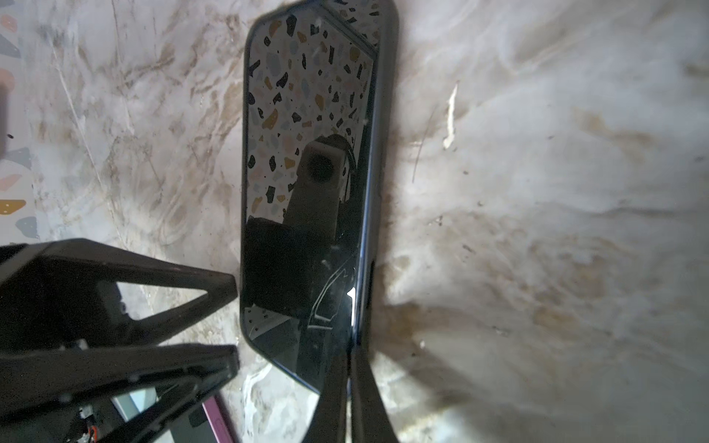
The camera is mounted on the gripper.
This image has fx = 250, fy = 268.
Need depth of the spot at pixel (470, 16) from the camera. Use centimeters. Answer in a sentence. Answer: The camera is 7.7 cm from the spot at pixel (470, 16).
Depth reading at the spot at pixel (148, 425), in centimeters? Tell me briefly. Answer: Maybe 9.3 cm.
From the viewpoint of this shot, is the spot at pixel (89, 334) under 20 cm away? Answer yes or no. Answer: Yes
